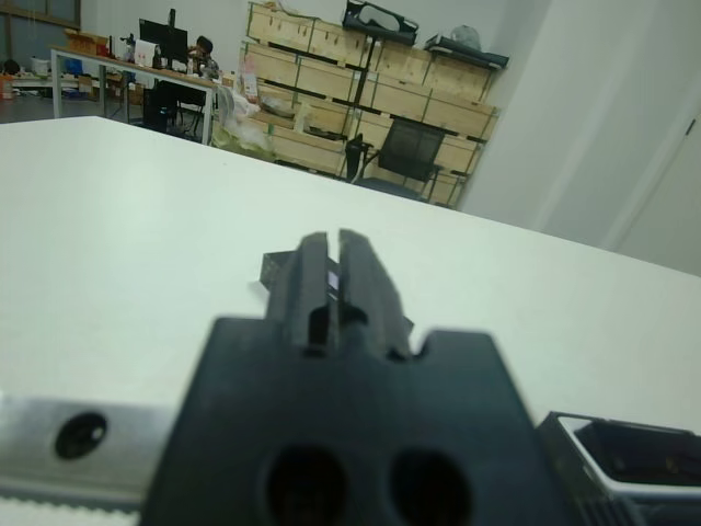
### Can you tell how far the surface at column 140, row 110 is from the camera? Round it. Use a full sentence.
In camera coordinates, the surface at column 140, row 110 has a depth of 3.6 m.

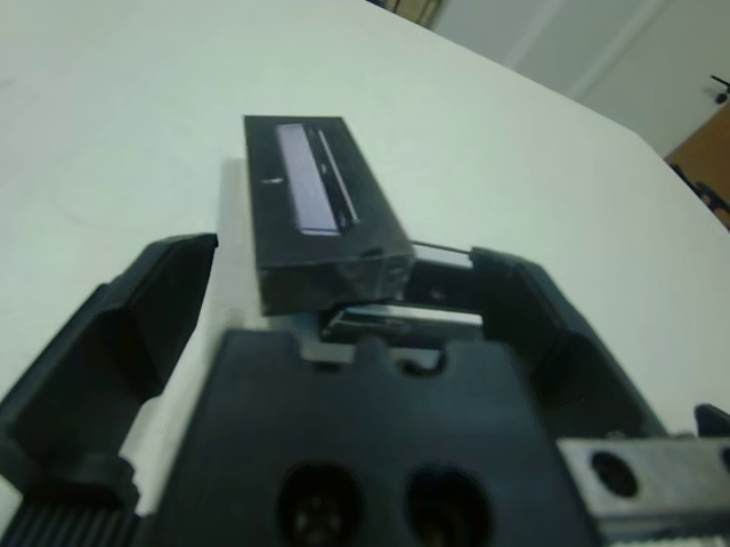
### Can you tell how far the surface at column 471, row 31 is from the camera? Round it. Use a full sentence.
In camera coordinates, the surface at column 471, row 31 has a depth of 2.3 m.

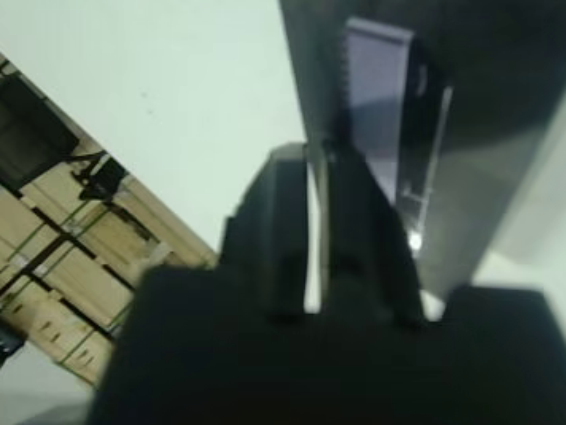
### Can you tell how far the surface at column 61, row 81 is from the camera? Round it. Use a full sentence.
In camera coordinates, the surface at column 61, row 81 has a depth of 0.4 m.

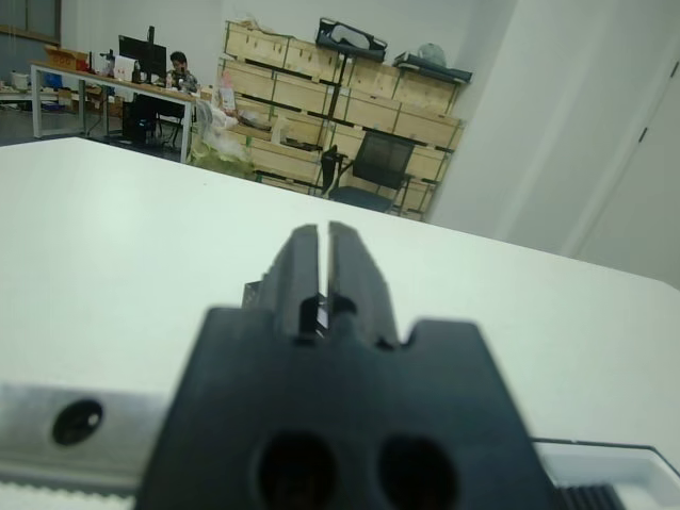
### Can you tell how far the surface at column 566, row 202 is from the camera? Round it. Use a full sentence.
In camera coordinates, the surface at column 566, row 202 has a depth of 2.8 m.

